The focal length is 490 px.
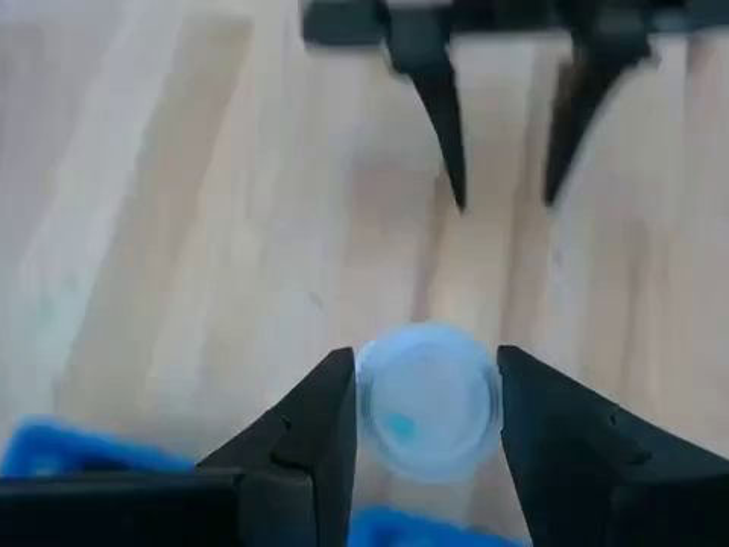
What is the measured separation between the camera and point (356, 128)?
1.023 ft

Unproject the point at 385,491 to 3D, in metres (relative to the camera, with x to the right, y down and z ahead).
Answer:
(0.011, 0.114, 0.255)

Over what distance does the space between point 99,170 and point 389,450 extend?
0.961 ft

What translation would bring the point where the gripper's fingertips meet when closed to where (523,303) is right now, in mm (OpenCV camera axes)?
(77, -3, 168)

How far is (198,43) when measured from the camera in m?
0.34

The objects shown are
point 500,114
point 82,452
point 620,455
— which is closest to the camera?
point 620,455

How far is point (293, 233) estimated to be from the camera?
29.6 centimetres

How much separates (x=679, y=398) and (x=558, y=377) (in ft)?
0.74

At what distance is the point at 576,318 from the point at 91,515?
0.905ft

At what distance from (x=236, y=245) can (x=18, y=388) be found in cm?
14.5

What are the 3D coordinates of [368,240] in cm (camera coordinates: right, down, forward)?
(0.2, -1.9, 29.2)

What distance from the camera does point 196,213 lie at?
303 millimetres

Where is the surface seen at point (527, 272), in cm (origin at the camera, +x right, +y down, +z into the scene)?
(9.5, 0.0, 28.2)

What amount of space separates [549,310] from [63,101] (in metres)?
0.34

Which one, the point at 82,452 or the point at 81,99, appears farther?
the point at 81,99

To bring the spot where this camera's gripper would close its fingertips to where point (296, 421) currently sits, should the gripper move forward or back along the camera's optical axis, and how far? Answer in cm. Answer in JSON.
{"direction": "back", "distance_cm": 3.8}

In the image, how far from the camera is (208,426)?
26.9 cm

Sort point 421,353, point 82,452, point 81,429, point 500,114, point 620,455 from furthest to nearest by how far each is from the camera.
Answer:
point 500,114 > point 81,429 > point 82,452 > point 421,353 > point 620,455

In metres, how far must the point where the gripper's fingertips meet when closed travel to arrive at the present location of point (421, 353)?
0.007

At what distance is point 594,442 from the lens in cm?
6.3

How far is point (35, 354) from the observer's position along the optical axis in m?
0.28

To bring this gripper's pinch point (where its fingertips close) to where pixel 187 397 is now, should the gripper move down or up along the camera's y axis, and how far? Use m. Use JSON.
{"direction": "down", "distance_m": 0.049}

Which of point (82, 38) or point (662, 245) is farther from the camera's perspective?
point (82, 38)

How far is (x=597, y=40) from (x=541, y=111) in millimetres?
118

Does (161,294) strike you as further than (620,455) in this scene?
Yes

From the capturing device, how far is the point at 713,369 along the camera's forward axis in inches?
10.30

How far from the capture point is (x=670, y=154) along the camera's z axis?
29.6 centimetres
